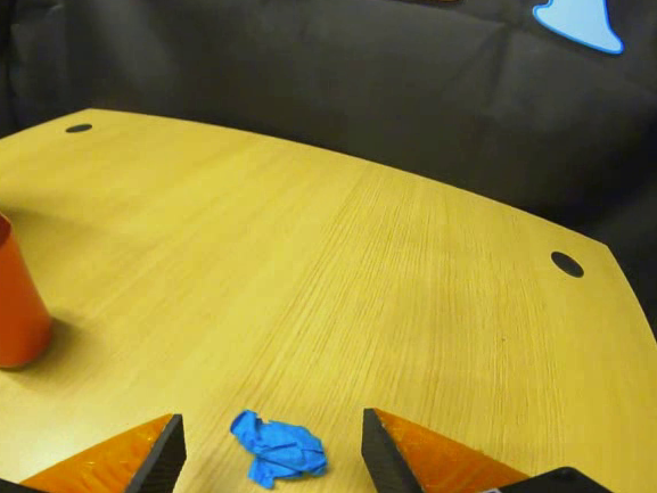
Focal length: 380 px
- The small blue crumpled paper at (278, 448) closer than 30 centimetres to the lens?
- yep
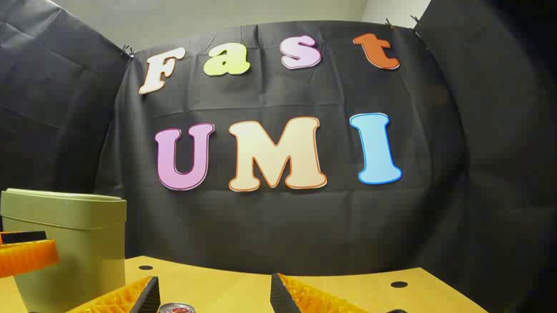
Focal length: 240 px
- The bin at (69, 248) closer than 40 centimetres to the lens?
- yep
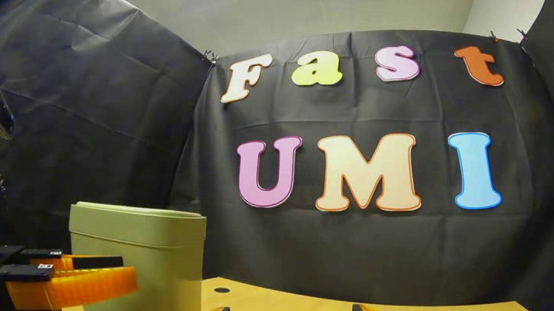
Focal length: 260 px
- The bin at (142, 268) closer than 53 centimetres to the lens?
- yep
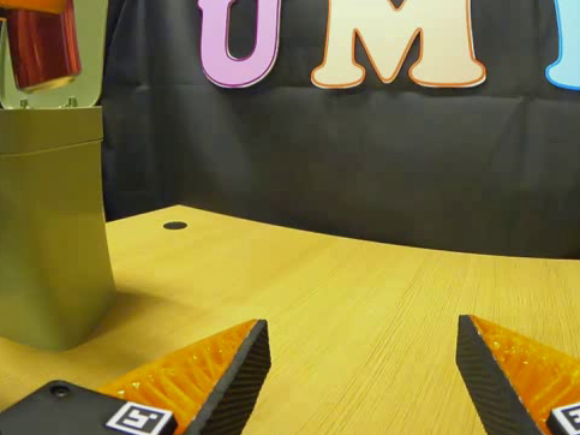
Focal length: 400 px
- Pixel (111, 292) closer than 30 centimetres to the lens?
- nope
